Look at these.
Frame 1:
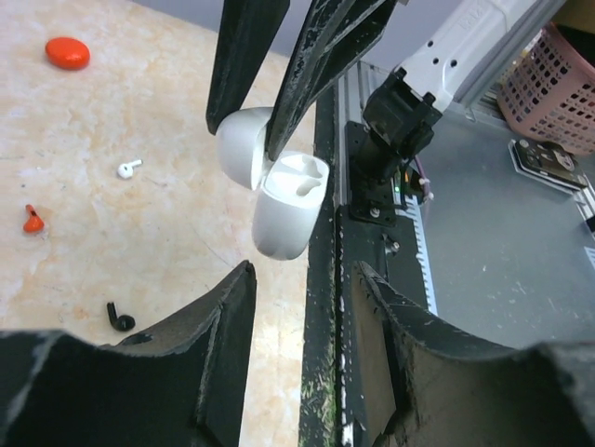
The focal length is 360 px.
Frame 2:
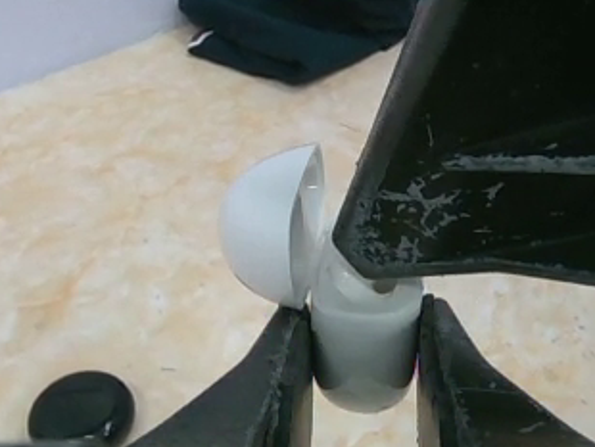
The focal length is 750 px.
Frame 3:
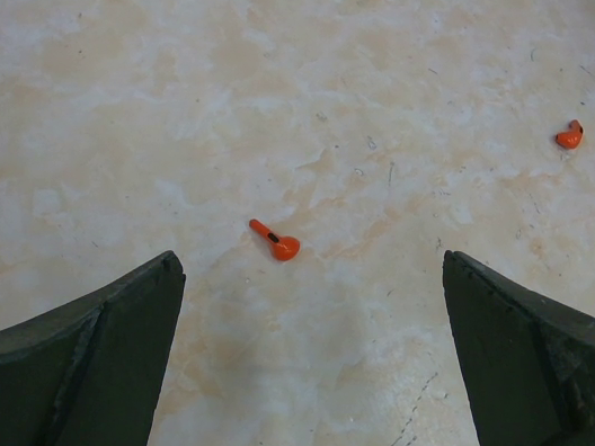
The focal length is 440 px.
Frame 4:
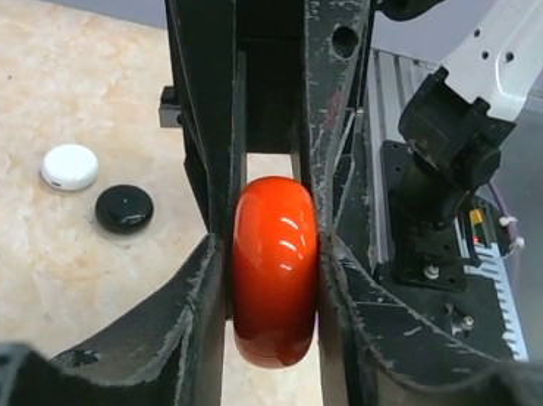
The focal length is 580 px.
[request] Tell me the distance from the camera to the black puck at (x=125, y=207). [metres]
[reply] 0.485
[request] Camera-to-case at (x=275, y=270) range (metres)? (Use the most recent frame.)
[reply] 0.127
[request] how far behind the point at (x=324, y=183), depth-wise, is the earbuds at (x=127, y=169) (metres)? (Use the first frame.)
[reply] 0.277
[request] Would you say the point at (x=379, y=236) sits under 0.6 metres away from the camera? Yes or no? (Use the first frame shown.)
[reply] yes
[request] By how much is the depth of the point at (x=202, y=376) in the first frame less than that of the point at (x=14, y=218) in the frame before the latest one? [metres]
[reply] 0.167
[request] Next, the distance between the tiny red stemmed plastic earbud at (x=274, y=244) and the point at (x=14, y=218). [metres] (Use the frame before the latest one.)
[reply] 0.140
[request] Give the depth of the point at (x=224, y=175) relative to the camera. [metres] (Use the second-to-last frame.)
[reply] 0.270
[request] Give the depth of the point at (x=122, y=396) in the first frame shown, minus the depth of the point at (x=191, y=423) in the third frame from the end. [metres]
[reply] -0.041
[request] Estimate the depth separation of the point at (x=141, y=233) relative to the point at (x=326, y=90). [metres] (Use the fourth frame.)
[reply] 0.330
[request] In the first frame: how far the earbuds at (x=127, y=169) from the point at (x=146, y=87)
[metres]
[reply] 0.158
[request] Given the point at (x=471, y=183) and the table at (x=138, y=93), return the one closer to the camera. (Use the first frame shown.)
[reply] table at (x=138, y=93)
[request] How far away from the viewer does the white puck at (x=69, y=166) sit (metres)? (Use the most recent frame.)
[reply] 0.504
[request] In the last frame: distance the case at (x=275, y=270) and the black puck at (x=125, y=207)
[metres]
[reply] 0.379
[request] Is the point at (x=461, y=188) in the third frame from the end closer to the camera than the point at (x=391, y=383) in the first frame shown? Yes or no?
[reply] no
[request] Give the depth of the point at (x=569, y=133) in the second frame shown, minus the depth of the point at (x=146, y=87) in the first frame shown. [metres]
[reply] -0.404
